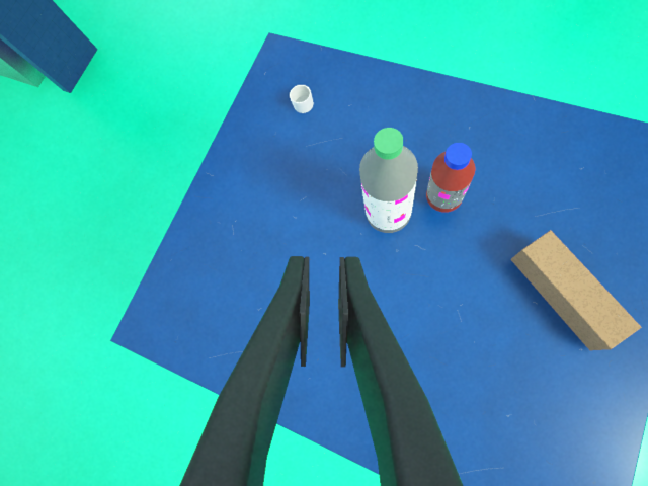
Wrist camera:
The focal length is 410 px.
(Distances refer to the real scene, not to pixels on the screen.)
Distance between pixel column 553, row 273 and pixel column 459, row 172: 17.3 cm
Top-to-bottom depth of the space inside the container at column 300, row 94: 2.7 cm
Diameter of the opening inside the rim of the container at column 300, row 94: 3.2 cm
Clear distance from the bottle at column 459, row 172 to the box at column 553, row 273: 10.4 cm
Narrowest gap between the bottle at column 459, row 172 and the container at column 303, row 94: 24.0 cm
